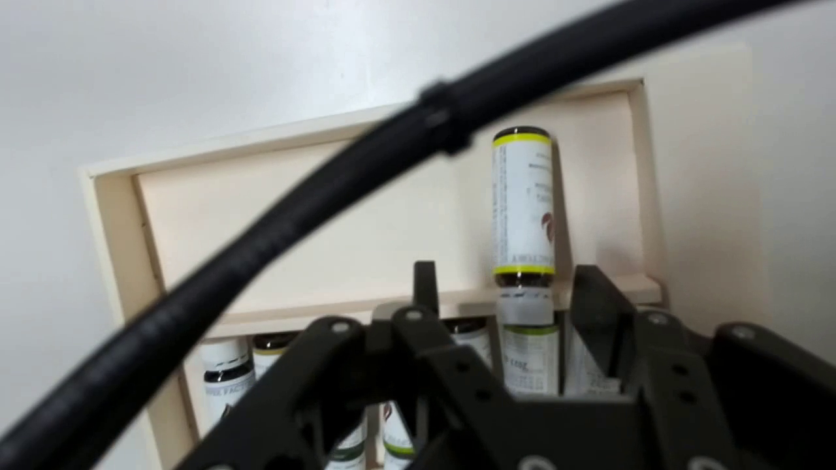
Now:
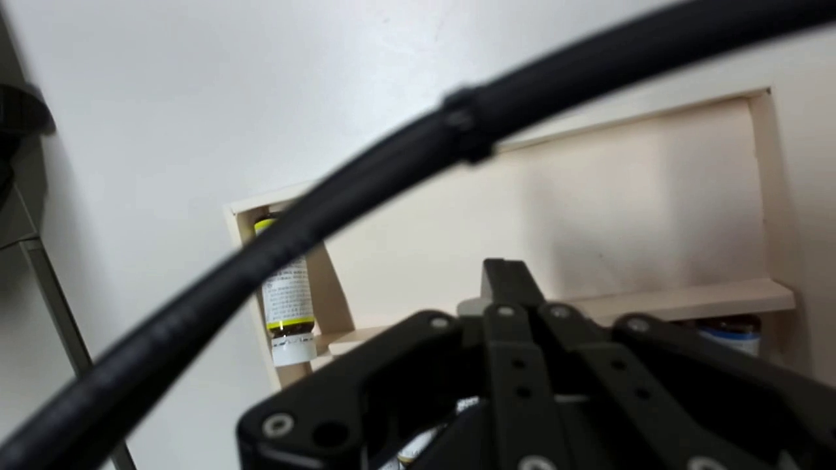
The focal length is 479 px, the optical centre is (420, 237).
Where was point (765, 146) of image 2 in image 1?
[643, 141]
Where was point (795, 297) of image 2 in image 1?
[662, 291]
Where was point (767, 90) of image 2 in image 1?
[640, 81]
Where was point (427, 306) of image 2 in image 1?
[309, 290]
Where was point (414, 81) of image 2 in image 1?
[306, 48]
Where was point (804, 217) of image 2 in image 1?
[672, 212]
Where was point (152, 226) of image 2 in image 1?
[5, 188]
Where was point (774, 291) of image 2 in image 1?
[646, 285]
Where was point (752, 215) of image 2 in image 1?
[630, 211]
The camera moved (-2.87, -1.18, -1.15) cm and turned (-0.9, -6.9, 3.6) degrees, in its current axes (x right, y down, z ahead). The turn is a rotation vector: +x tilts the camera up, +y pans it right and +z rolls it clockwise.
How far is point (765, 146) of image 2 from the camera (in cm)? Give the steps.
In image 1: (643, 141)
Lens distortion: small
Without the rotation = (643, 141) rotated by (0.9, 6.9, -3.6) degrees = (711, 110)
Parallax in x = 711 − 765 = -54 px
Pixels from centre = 711 − 420 = 291 px
Depth = (focal length × move right − pixels from centre × move ahead) ÷ parallax = (479 × (-2.87) − 291 × (-1.15)) ÷ (-54) = (-1374.73 − (-334.65)) ÷ (-54) = -1040.08 ÷ (-54) = 19.3 cm
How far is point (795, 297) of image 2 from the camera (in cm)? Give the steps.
In image 1: (662, 291)
Lens distortion: small
Without the rotation = (662, 291) rotated by (0.9, 6.9, -3.6) degrees = (742, 269)
Parallax in x = 742 − 795 = -53 px
Pixels from centre = 742 − 420 = 322 px
Depth = (focal length × move right − pixels from centre × move ahead) ÷ parallax = (479 × (-2.87) − 322 × (-1.15)) ÷ (-53) = (-1374.73 − (-370.3)) ÷ (-53) = -1004.43 ÷ (-53) = 19.0 cm
